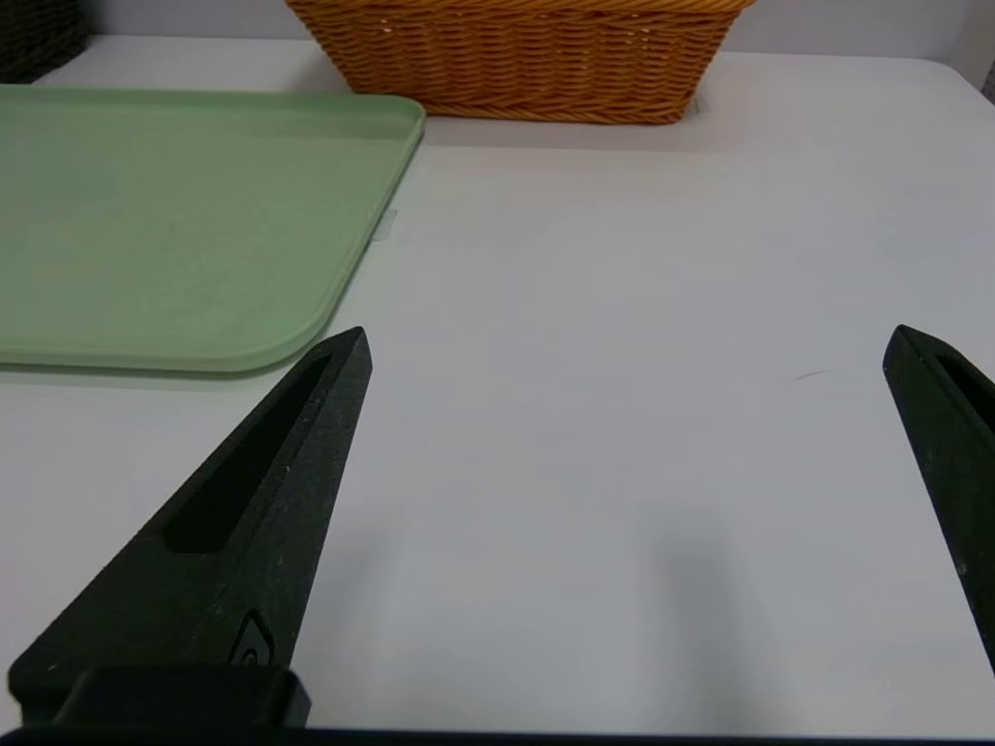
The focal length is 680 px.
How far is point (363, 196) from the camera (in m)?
0.370
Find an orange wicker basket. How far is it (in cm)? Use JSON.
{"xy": [559, 60], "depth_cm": 41.4}
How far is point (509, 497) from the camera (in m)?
0.222
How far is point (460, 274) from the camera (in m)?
0.318
